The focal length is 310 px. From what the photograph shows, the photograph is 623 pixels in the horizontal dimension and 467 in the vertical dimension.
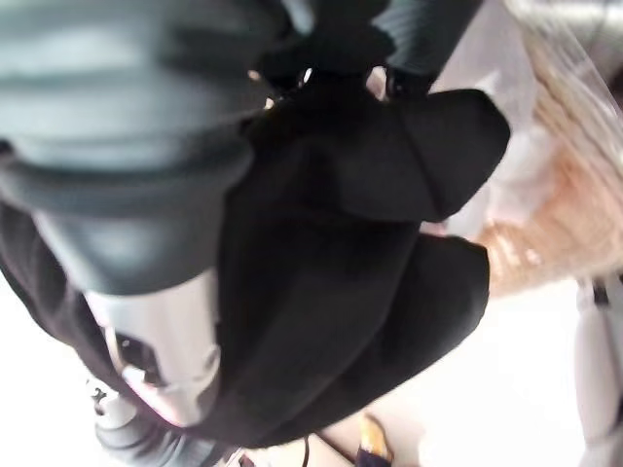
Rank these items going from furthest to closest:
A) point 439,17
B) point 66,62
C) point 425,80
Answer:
1. point 425,80
2. point 439,17
3. point 66,62

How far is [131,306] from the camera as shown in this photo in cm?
6.4

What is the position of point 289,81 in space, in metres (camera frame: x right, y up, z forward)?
(-0.002, 0.051, 0.094)

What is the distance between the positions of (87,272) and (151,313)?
0.015 meters

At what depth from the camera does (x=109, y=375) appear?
11.6 cm

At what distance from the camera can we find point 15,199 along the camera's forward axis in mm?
51

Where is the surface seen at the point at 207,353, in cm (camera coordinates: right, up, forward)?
(-2.3, -2.7, 8.0)

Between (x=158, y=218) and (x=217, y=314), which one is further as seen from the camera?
(x=217, y=314)

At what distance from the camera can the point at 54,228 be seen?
54 millimetres

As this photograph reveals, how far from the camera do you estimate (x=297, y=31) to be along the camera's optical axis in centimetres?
7.1

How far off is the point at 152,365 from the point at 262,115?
2.96 inches

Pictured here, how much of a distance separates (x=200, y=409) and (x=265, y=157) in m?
0.081

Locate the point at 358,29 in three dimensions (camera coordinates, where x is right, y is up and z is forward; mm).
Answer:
(15, 52, 73)

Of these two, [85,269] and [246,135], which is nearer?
[85,269]

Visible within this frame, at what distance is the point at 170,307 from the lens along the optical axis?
6.7 centimetres

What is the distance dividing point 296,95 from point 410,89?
0.122 feet

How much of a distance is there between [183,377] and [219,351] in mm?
17

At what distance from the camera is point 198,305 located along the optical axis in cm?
7.0

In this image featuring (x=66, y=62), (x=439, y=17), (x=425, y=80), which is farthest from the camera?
(x=425, y=80)

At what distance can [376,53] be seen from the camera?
77 mm

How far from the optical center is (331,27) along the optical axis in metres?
0.072

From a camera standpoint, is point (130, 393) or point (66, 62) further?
point (130, 393)
